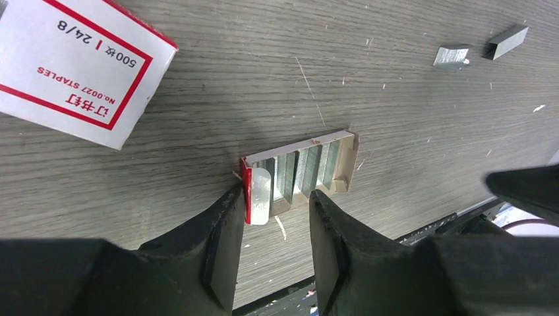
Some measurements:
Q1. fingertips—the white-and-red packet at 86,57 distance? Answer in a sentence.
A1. From the end effector fingertips to the white-and-red packet at 86,57 it is 99 millimetres.

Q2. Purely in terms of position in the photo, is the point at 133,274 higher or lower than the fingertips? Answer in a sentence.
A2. The point at 133,274 is lower in the photo.

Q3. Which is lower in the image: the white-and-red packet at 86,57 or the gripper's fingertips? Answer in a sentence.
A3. In the image, the gripper's fingertips appear lower than the white-and-red packet at 86,57.

